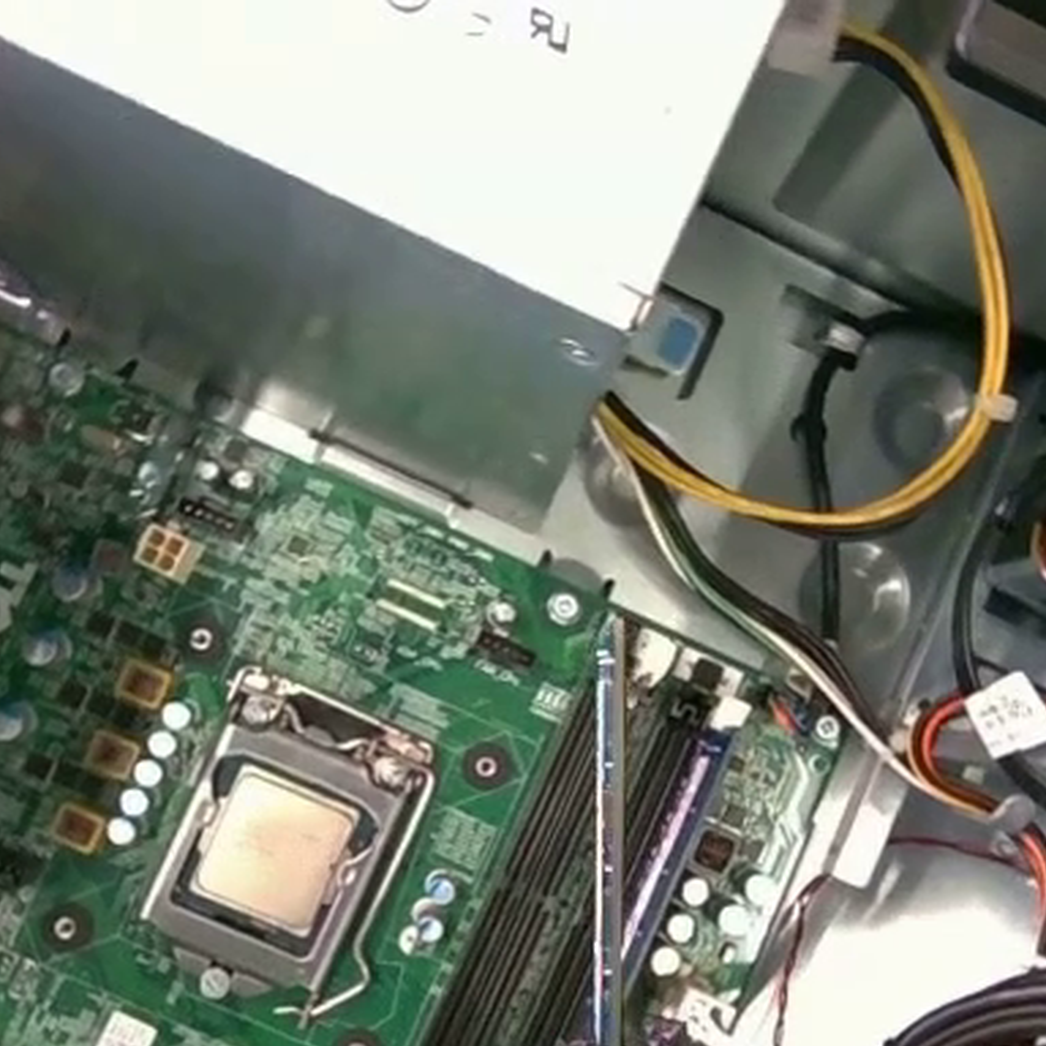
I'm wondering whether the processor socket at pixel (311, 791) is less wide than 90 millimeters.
yep

